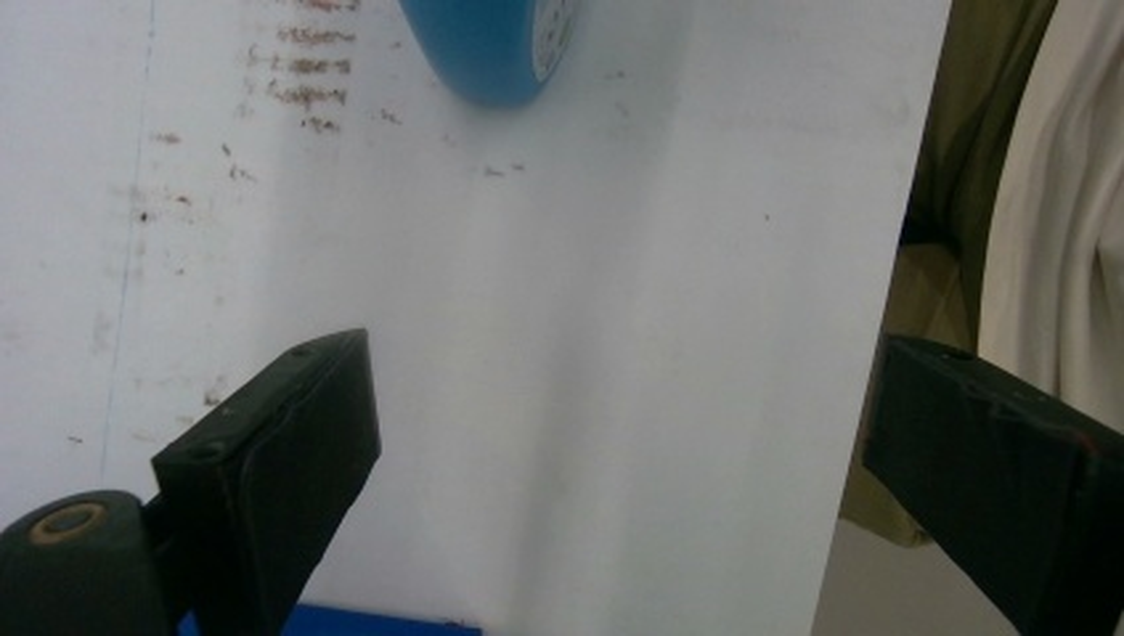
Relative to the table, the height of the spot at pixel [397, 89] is 0.0cm.
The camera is 22.6cm above the table.
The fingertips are 11.4cm off the table.
